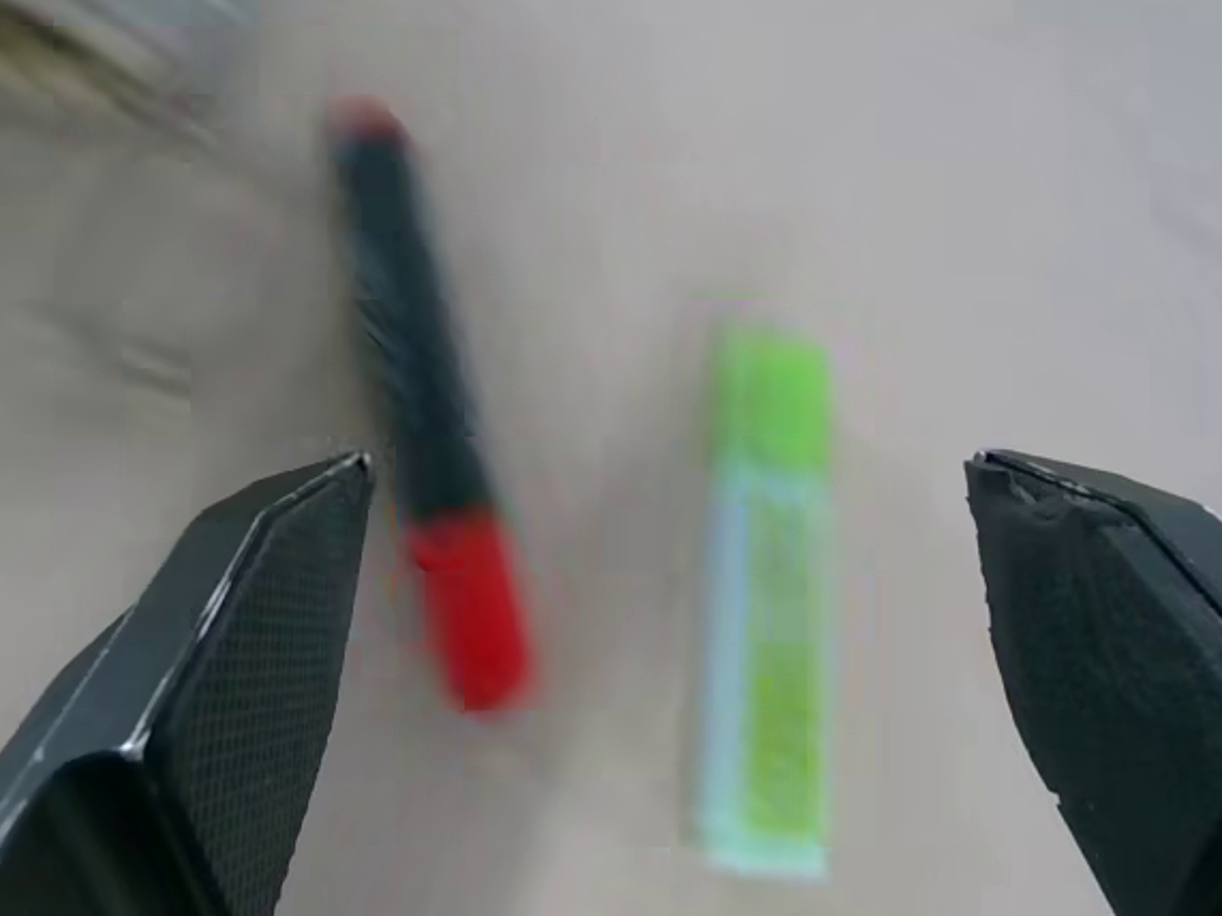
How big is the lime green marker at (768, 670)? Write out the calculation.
Physical size: about 11.5 cm
Edge pixels: (760, 875), (782, 334)
Apparent size = sqrt((782 - 760)^2 + (875 - 334)^2) = 541 px
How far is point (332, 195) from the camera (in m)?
0.178
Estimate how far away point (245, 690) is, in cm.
6.6
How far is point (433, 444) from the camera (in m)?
0.155
